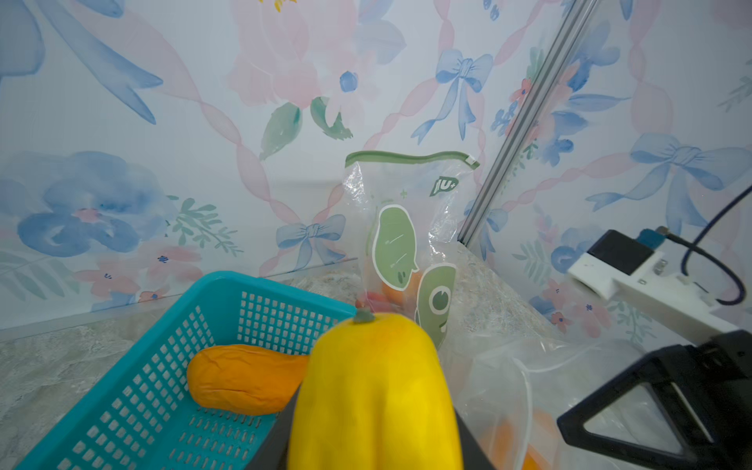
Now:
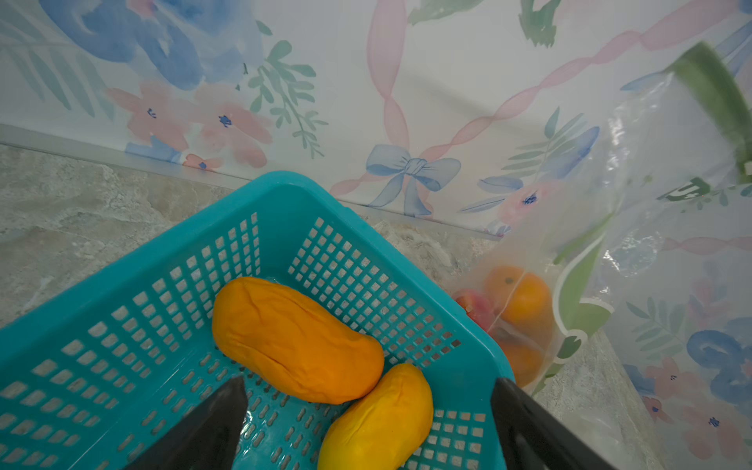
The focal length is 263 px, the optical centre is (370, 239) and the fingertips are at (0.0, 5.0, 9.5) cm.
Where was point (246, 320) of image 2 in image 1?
[210, 372]
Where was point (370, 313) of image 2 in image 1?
[301, 338]
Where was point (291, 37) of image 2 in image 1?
[192, 194]
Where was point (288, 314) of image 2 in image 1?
[238, 358]
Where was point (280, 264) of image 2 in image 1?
[230, 335]
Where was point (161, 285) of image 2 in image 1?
[139, 379]
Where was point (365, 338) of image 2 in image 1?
[301, 355]
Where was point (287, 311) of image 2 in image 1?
[237, 356]
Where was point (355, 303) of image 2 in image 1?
[289, 337]
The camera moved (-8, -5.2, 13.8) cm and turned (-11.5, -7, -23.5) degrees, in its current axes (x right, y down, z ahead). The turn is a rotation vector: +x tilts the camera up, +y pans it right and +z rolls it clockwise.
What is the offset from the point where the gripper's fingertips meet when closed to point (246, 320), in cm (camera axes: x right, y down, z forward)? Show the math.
Match in image 1: (210, 372)
Lens distortion: small, but non-square pixels can throw off triangulation
Estimated depth ≈ 19.4 cm
Right of the camera ≈ -9.1 cm
Down from the camera ≈ 5.6 cm
Offset = (right, down, depth) - fingertips = (-9.1, 5.6, 19.4) - (0.0, 5.0, 9.5) = (-9.1, 0.6, 9.9) cm
Between the fingers? no
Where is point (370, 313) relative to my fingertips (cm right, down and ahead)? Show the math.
Match in image 1: (301, 338)
Lens distortion: small
With the camera's turn undone = (301, 338) rotated by (11.5, 7, 23.5) degrees = (315, 254)
Parallax in y = 254 - 313 = -59 px
Pixels from centre = 254 - 239 = 15 px
Depth = (focal length · move down - pixels from centre · move ahead) / parallax = (263 · (-5.2) - 15 · 13.8) / (-59) = (-1367.6 - 207) / (-59) = -1574.6 / (-59) = 26.7 cm
Right of the camera ≈ 0.0 cm
Down from the camera ≈ 7.1 cm
Offset = (right, down, depth) - fingertips = (0.0, 7.1, 26.7) - (0.0, 5.0, 9.5) = (0.0, 2.1, 17.2) cm
Between the fingers? no
